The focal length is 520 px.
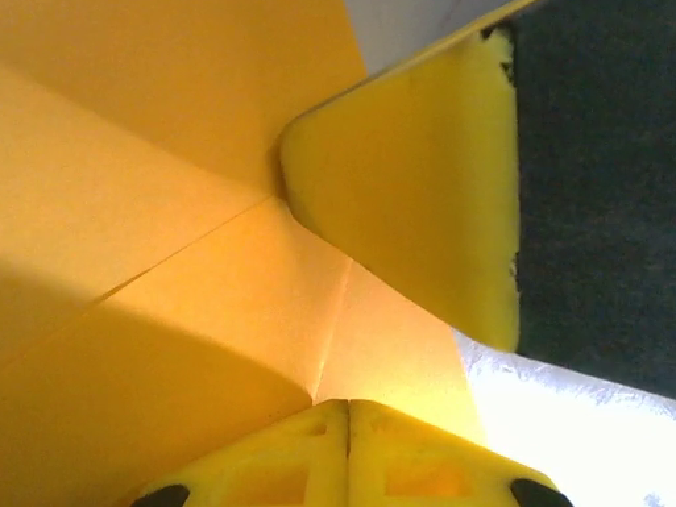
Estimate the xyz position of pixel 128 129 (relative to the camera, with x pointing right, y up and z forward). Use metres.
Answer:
(-0.027, 0.016, 0.066)

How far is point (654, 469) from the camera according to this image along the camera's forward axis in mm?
204

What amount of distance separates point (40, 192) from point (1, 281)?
0.037ft

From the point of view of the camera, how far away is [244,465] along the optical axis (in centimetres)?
7.1

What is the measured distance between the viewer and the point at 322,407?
8.7 cm

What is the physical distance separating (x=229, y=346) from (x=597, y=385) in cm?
12.9

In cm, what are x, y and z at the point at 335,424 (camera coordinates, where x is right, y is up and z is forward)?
(0.0, -2.6, 8.1)

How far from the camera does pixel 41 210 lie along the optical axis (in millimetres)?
62

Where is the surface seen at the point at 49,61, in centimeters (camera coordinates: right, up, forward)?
(-3.4, 2.3, 6.0)

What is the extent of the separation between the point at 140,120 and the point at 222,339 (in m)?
0.034

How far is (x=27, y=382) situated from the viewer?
2.50 inches

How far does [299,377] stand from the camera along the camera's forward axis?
9.0cm

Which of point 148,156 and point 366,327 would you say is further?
point 366,327

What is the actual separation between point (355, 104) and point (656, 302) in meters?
0.039

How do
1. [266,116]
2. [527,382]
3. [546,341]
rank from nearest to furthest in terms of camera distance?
[546,341]
[266,116]
[527,382]

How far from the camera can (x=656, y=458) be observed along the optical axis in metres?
0.203

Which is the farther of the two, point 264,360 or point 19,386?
point 264,360

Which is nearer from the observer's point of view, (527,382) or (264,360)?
(264,360)

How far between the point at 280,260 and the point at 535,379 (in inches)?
3.49

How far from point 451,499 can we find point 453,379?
0.056 metres

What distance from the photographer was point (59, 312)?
65 mm

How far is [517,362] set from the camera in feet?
0.432

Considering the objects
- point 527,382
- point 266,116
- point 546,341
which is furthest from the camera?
point 527,382
